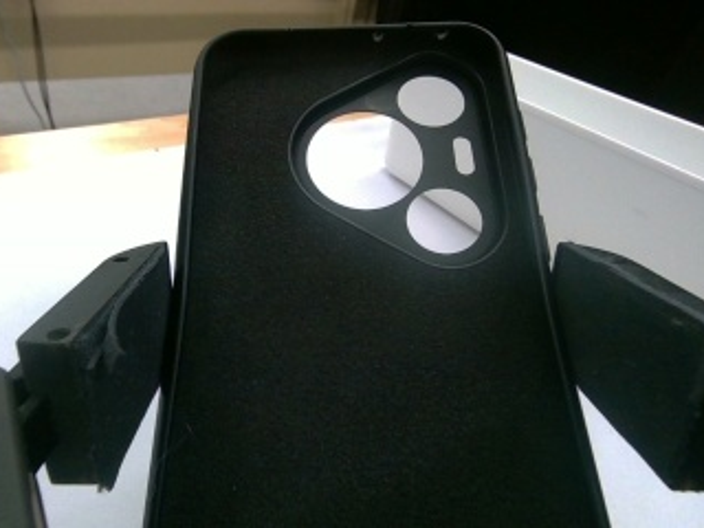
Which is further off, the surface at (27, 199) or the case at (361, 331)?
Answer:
The surface at (27, 199).
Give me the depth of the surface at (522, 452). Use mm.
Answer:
81 mm.
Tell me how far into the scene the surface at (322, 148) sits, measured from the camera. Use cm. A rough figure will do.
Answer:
40 cm.
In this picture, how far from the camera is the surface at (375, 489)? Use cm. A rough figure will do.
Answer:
8 cm.
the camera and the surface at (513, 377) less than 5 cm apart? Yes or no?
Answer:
No.
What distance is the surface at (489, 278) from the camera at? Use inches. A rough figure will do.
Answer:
4 in.
